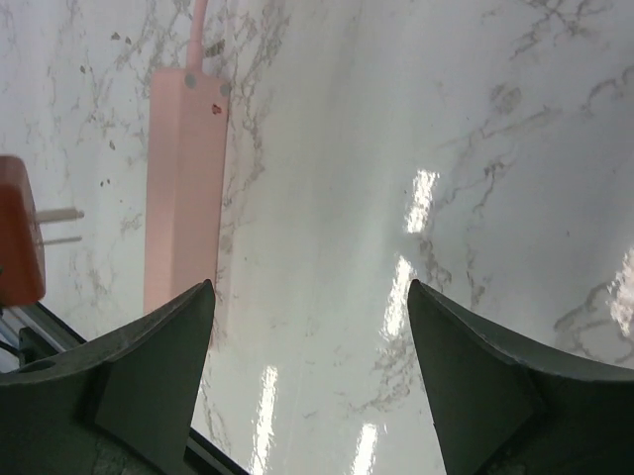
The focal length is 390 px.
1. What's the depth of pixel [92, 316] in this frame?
approx. 40.8 centimetres
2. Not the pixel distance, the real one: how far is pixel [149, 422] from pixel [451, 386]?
approx. 7.7 centimetres
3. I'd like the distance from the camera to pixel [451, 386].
approx. 10.3 centimetres
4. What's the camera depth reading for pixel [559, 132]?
approx. 15.8 centimetres
